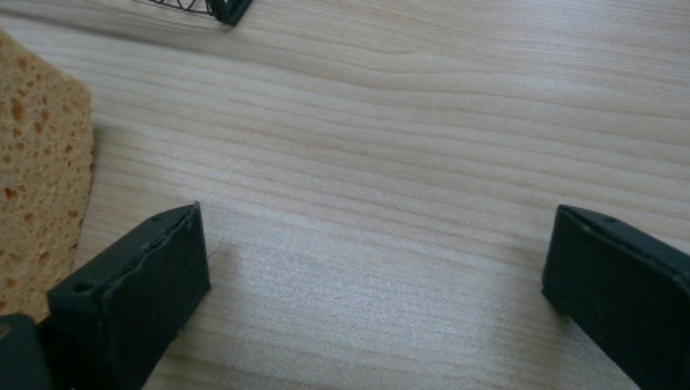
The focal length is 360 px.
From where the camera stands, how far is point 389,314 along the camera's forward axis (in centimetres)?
9.3

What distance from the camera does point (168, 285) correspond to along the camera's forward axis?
0.226ft

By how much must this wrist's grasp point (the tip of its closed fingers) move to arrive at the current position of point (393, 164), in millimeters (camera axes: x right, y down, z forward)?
(7, -16, 0)

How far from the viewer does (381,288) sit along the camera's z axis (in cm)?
9.6

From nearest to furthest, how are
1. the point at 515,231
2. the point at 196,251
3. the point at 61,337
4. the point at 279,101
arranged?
the point at 61,337 → the point at 196,251 → the point at 515,231 → the point at 279,101

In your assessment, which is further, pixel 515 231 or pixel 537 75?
pixel 537 75

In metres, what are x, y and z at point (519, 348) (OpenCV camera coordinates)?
(0.044, 0.039, 0.089)

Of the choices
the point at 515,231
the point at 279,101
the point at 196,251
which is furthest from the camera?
the point at 279,101

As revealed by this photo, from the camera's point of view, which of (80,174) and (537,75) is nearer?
(80,174)

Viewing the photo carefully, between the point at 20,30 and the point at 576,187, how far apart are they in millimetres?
217

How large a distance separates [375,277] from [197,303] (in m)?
0.05

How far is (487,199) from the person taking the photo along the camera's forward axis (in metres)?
0.11

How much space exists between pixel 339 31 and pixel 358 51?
0.045 feet

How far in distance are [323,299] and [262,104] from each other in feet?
0.23

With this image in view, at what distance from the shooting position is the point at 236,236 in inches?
4.05

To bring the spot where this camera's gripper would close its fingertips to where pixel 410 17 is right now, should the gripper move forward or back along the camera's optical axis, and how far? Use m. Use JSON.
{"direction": "forward", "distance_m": 0.033}

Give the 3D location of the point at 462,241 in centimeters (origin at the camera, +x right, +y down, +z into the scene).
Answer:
(3.4, 1.3, 10.1)

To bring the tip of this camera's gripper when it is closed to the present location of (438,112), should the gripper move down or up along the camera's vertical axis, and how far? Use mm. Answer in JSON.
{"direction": "up", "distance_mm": 35}

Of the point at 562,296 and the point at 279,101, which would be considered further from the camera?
the point at 279,101

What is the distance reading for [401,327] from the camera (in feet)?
0.30

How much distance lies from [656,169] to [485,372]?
86 mm

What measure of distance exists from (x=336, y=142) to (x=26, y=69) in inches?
3.25

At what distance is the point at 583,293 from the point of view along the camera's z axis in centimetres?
7.3

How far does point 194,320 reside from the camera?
0.304 ft

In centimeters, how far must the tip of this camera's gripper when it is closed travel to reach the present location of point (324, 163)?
2.2

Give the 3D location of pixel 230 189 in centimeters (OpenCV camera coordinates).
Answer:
(-3.5, -0.2, 11.0)

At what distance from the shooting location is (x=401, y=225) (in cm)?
10.4
